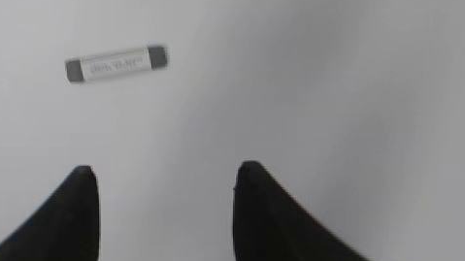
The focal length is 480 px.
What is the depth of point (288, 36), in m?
0.317
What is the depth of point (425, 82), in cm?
33.1
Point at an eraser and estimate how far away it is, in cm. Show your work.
Location: (116, 65)
Edge pixels: (66, 72), (168, 56)
Size in pixels = sqrt((168 - 66)^2 + (72 - 56)^2) = 103 px
Actual size: about 6.6 cm
Depth = focal length * actual size / size in pixels = 480 * 6.6 / 103 = 30.8 cm
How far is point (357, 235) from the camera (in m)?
0.355
